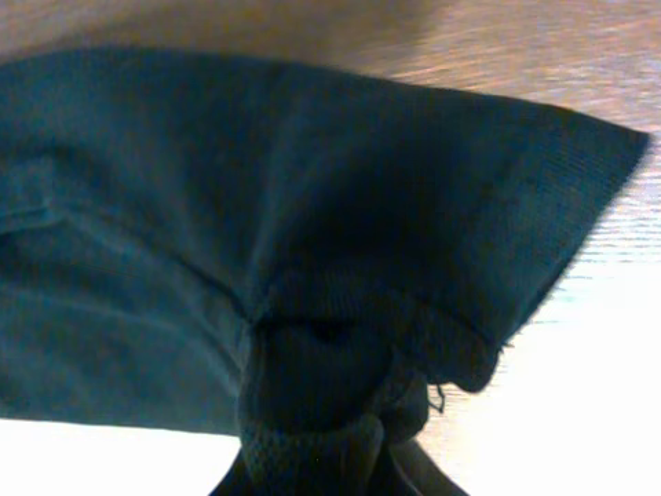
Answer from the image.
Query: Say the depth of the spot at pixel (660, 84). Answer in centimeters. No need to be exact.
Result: Approximately 15 centimeters.
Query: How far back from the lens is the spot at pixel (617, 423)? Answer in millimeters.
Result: That's 179 millimeters.
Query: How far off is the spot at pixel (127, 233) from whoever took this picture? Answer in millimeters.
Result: I'd estimate 209 millimeters.
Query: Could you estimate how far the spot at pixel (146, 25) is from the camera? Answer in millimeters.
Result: I'd estimate 202 millimeters.
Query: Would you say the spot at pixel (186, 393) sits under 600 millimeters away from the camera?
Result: Yes
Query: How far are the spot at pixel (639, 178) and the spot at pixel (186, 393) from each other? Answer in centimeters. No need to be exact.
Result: roughly 22 centimeters
